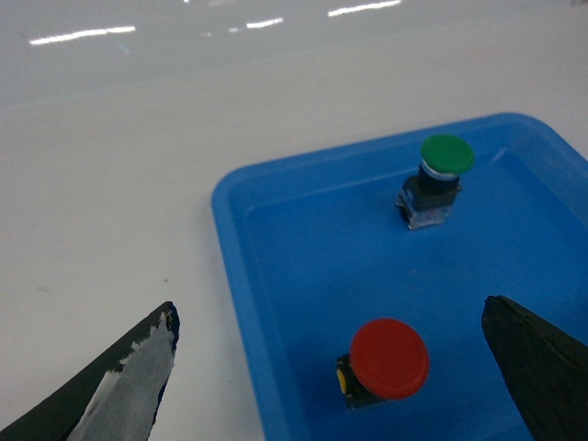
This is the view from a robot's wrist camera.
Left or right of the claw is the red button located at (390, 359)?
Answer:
Looks like right.
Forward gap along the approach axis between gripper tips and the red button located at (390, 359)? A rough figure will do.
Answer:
The red button located at (390, 359): 47 mm.
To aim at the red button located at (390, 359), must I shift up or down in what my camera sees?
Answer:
Down, as the camera sees it.
